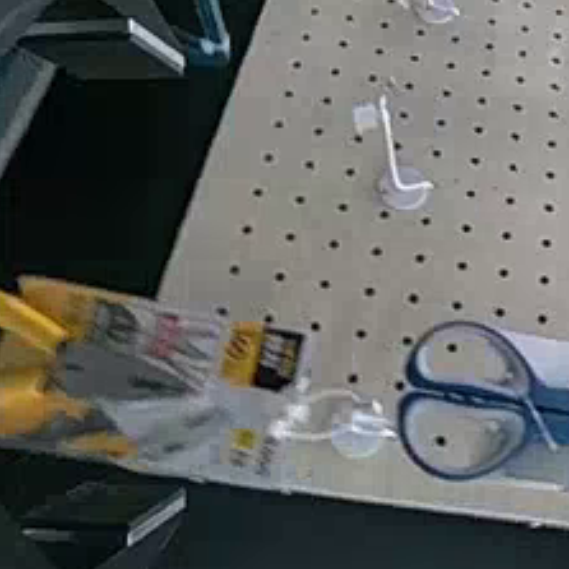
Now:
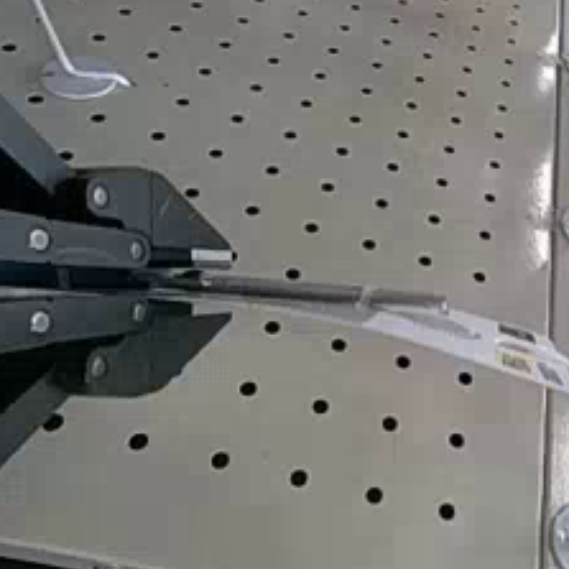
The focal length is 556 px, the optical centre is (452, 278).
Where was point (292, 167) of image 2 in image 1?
[558, 237]
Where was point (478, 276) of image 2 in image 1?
out of view
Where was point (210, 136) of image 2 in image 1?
[498, 222]
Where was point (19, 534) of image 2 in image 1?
[494, 511]
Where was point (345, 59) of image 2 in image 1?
[565, 122]
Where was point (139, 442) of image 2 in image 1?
hidden
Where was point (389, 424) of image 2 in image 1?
out of view
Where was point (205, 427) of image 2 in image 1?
hidden
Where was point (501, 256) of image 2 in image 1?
out of view
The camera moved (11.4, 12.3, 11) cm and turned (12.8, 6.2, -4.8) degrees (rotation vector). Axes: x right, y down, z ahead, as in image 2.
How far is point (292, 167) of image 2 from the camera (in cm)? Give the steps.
In image 1: (558, 237)
Lens distortion: small
With the camera's turn undone = (558, 237) rotated by (-12.8, -6.2, 4.8) degrees = (495, 368)
Parallax in x = 495 − 292 = 203 px
Pixels from centre = 495 − 452 = 43 px
Depth = (focal length × move right − pixels from centre × move ahead) ÷ parallax = (556 × 11.4 − 43 × 11) ÷ 203 = (6338.4 − 473) ÷ 203 = 5865.4 ÷ 203 = 28.9 cm
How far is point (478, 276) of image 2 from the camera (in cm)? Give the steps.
In image 1: out of view, so can't triangulate
Estimated depth ≈ 28.8 cm
